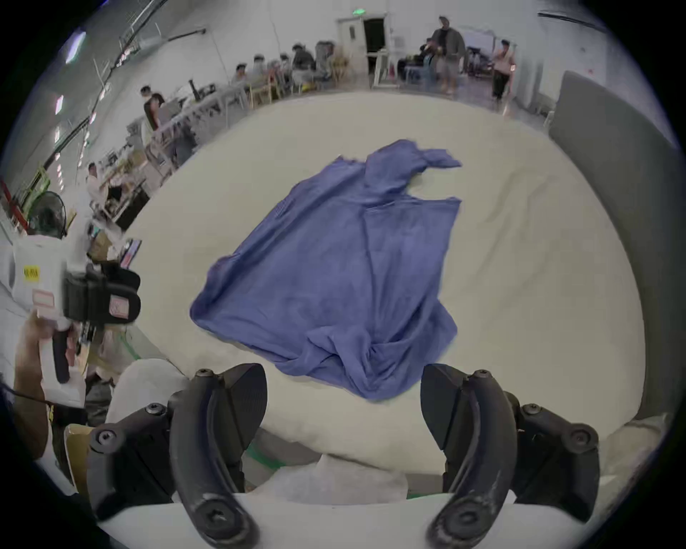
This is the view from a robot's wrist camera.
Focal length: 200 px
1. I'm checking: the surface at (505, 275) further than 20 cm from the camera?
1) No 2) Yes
2
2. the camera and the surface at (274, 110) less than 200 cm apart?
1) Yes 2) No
1
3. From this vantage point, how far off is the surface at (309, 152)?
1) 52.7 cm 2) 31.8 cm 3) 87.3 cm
1
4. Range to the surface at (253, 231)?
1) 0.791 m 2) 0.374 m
2
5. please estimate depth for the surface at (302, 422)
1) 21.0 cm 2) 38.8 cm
1
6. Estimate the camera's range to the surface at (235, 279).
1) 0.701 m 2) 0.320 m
2
